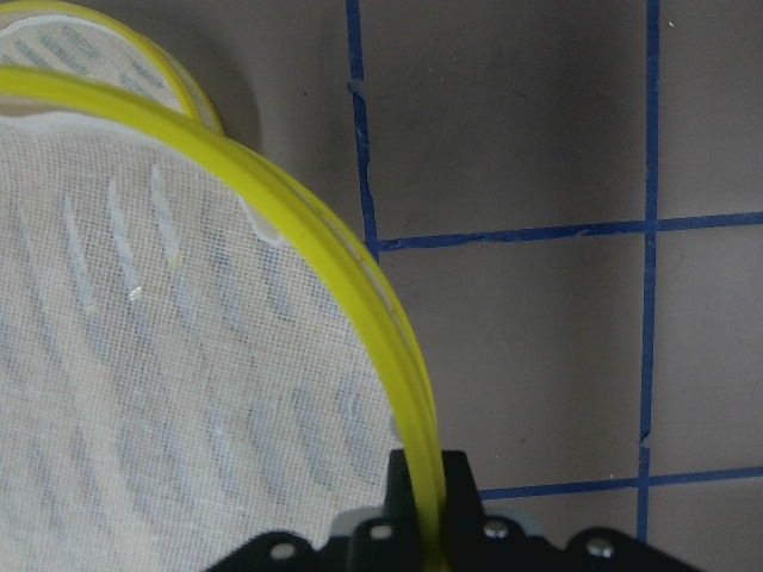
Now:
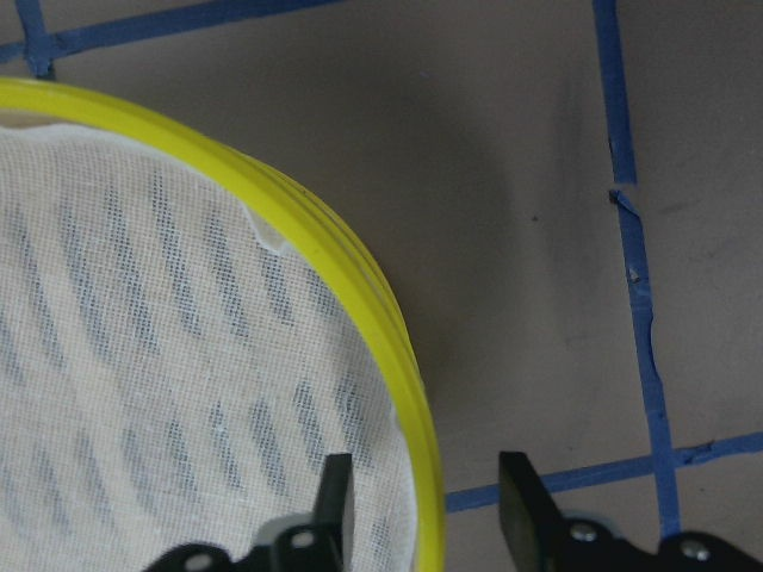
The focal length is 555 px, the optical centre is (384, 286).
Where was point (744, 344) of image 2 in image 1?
[422, 182]
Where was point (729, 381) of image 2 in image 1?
[412, 203]
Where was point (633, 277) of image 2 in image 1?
[359, 135]
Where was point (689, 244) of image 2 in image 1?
[392, 119]
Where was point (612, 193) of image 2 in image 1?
[349, 85]
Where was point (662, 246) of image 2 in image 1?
[376, 118]
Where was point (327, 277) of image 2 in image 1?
moved
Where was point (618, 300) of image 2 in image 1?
[350, 147]
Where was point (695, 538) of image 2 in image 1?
on the gripper
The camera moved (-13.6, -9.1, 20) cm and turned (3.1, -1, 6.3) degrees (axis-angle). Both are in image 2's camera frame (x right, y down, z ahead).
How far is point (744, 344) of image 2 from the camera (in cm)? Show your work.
In image 1: (422, 182)
Lens distortion: small
Without the rotation = (422, 182) rotated by (-3.1, 1, -6.3) degrees = (421, 209)
Parallax in x = 421 - 744 = -323 px
Pixels from centre = 421 - 384 = 37 px
Depth = (focal length × move right - pixels from centre × move ahead) / parallax = (555 × (-13.6) - 37 × 20) / (-323) = (-7548 - 740) / (-323) = -8288 / (-323) = 25.7 cm
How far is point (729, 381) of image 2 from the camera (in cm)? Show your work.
In image 1: (412, 203)
Lens distortion: small
Without the rotation = (412, 203) rotated by (-3.1, 1, -6.3) degrees = (414, 230)
Parallax in x = 414 - 729 = -315 px
Pixels from centre = 414 - 384 = 30 px
Depth = (focal length × move right - pixels from centre × move ahead) / parallax = (555 × (-13.6) - 30 × 20) / (-315) = (-7548 - 600) / (-315) = -8148 / (-315) = 25.9 cm
